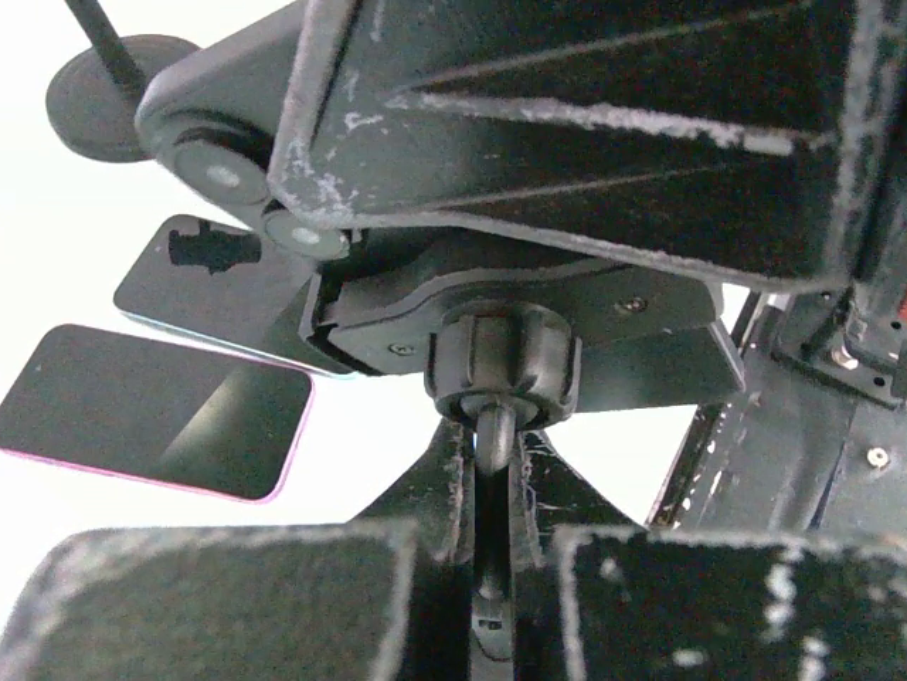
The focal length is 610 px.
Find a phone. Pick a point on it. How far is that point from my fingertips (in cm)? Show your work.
Where the fingertips would meet: at (497, 414), depth ≈ 14.9 cm
Phone: at (133, 407), depth ≈ 30.0 cm
Ahead = object depth − fingertip depth = 30.0 − 14.9 = 15.1 cm
Right of the fingertips ≈ -18.3 cm
Down from the fingertips ≈ 1.5 cm
Total distance = √(ahead² + right² + down²) = √(15.1² + (-18.3)² + 1.5²) = 23.8 cm
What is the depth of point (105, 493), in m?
0.286
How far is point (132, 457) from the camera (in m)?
0.289
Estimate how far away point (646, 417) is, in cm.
31.7
